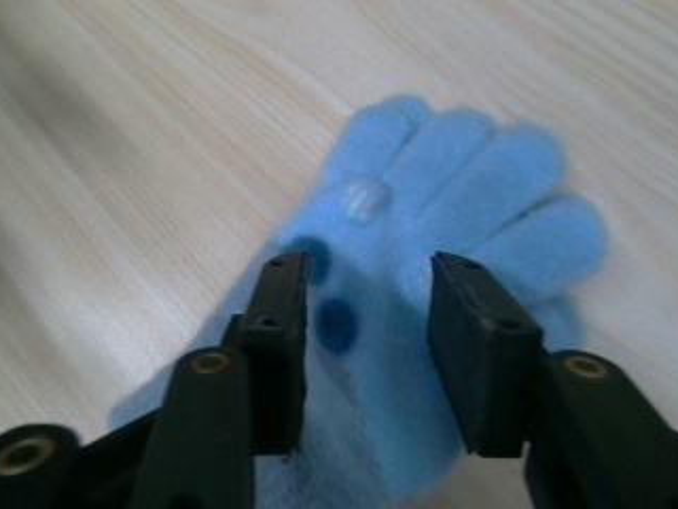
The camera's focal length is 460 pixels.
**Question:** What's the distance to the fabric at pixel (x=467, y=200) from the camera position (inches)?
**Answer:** 4.2

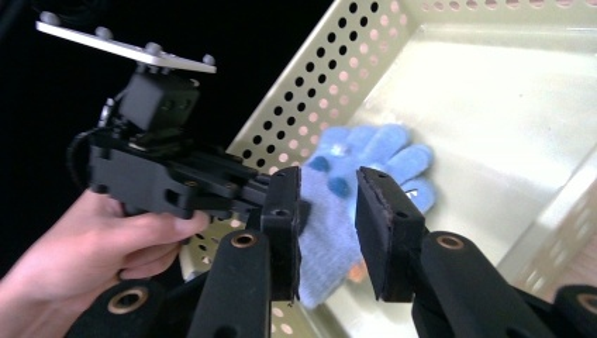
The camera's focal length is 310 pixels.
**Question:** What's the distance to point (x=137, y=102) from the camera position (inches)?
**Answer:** 6.9

